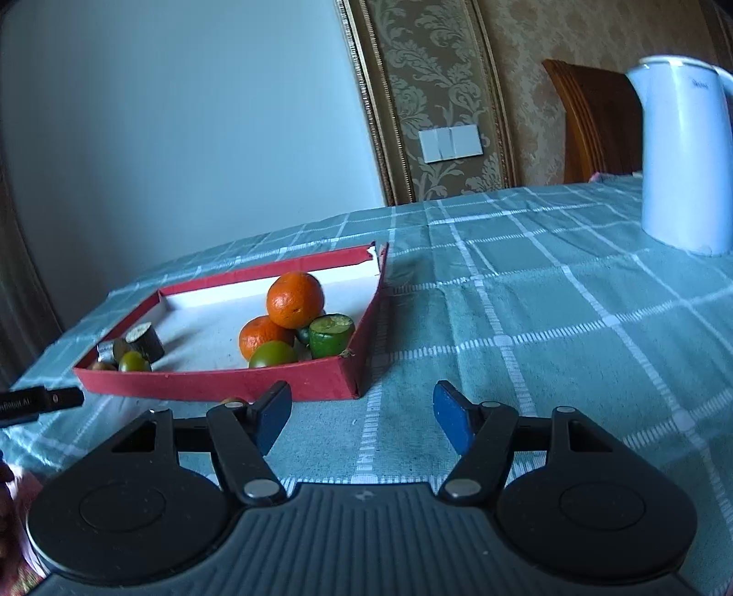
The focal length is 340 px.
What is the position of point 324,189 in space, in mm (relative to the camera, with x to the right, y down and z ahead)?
(-109, -333, 921)

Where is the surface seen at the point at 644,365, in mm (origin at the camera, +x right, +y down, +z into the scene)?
(182, 37, 164)

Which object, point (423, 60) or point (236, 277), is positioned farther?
point (423, 60)

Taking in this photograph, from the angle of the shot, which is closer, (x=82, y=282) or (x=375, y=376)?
(x=375, y=376)

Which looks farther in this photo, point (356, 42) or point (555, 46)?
point (555, 46)

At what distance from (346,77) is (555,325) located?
88.2cm

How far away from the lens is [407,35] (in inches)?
27.40

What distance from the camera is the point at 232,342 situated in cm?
31.5

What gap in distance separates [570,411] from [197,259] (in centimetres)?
76.8

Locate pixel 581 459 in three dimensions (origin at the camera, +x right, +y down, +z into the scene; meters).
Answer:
(0.048, 0.033, 0.058)

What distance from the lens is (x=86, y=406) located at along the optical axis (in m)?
0.264

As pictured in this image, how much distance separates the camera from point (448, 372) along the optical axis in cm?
21.5

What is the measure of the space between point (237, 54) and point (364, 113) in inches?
16.53

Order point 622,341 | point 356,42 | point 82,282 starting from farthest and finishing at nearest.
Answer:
point 82,282 > point 356,42 > point 622,341

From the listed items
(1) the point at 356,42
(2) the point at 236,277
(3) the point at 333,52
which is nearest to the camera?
(2) the point at 236,277

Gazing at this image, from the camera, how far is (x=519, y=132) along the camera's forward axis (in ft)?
2.960

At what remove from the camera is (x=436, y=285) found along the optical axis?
0.328 metres

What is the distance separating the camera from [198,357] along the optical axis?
0.302m

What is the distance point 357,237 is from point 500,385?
0.385 metres

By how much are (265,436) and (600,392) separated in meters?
0.182

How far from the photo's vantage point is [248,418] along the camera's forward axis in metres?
0.094

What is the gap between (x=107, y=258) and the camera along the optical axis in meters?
0.880

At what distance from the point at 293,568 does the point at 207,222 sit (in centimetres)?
101.5
